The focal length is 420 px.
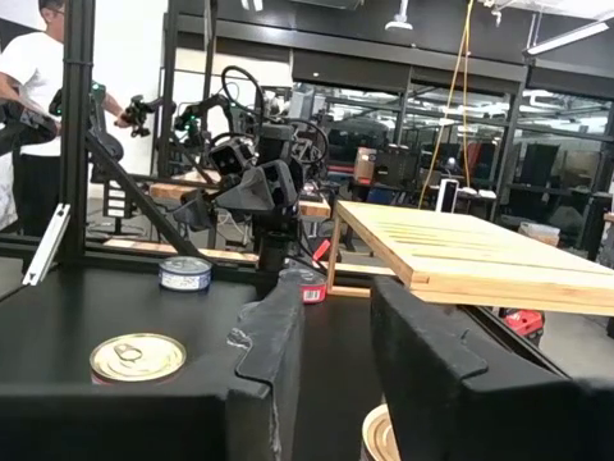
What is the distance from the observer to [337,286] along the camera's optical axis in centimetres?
78.7

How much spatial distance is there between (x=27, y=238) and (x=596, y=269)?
0.896 metres

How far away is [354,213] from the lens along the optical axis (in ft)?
1.973

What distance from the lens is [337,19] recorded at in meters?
4.141

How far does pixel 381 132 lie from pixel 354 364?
4.134 m

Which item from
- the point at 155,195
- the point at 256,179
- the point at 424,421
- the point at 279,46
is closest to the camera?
the point at 424,421

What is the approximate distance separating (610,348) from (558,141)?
250.3 centimetres

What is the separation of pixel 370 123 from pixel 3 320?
4202 mm

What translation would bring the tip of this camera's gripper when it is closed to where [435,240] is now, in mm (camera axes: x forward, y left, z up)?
(367, -137, 7)

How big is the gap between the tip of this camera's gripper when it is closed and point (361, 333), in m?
0.518

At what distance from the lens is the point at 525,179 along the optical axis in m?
4.640

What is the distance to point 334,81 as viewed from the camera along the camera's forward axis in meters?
4.280

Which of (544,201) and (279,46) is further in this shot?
(544,201)

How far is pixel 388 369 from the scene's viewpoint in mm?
89

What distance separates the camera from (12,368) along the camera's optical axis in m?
0.409

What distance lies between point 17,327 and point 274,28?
4234 mm

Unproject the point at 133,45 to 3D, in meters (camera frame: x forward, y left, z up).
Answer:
(3.411, 1.446, 1.541)

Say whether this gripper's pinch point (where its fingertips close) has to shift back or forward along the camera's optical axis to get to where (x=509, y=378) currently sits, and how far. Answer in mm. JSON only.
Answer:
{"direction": "back", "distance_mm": 51}

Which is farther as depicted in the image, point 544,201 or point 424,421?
point 544,201

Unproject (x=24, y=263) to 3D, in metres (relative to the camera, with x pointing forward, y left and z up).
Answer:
(0.728, 0.501, -0.058)

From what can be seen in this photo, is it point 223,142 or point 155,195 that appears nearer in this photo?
point 223,142

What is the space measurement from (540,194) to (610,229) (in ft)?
4.022

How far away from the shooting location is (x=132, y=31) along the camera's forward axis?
3.395 m

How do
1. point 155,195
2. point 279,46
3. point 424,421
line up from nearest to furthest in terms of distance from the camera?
point 424,421
point 155,195
point 279,46

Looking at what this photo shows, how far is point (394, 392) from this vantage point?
0.086 metres

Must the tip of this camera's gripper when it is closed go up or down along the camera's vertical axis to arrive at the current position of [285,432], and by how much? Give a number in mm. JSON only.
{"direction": "down", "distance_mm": 18}

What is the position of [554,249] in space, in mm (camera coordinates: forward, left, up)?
(517, -311, -23)
